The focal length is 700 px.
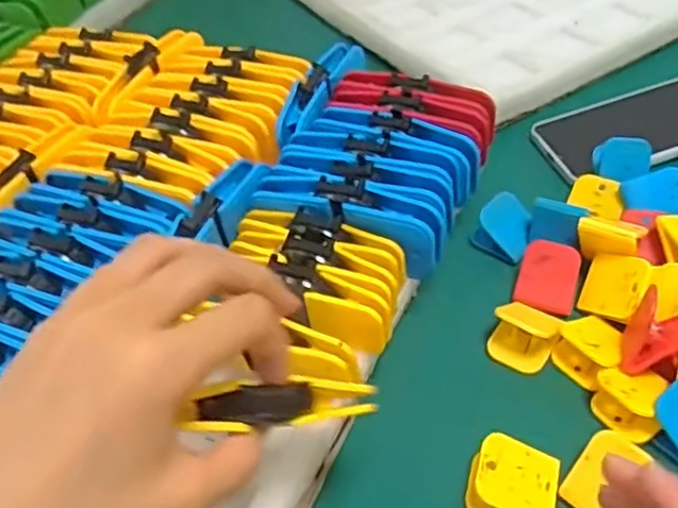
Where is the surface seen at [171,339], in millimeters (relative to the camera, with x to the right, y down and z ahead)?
(-52, 27, 233)

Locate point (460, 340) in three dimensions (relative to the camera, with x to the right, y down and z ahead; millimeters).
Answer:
(74, 52, 420)

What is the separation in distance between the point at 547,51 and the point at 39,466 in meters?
0.51

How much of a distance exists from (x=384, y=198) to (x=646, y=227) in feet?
0.54

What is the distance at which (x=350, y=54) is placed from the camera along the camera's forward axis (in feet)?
1.75

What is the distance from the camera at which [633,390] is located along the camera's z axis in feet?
1.15

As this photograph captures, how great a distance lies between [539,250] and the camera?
0.42 meters

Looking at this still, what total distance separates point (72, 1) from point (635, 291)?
0.61 m

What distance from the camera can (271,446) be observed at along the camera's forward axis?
1.171ft

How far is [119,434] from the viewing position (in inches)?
8.88

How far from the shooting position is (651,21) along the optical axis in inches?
23.43

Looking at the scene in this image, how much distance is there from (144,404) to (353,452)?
17.7 centimetres

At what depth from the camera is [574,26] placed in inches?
23.70

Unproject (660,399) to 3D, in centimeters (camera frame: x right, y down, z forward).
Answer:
(16.5, 7.4, 34.3)

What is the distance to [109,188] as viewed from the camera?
44.4 cm

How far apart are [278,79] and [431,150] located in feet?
0.46

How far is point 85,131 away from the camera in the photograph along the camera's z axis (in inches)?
19.85

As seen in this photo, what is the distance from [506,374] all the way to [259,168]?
0.20m
